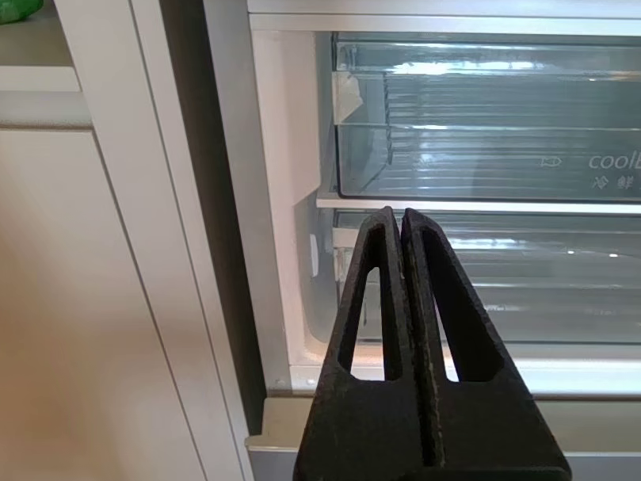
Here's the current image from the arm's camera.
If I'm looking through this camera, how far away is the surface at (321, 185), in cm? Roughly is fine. 39 centimetres
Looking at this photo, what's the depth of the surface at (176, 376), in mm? 560 millimetres
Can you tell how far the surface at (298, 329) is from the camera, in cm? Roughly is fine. 47 centimetres
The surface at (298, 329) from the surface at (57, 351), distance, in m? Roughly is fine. 0.27 metres
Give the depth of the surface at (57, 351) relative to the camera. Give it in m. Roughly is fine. 0.55 metres
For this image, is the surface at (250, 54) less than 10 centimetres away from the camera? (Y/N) N
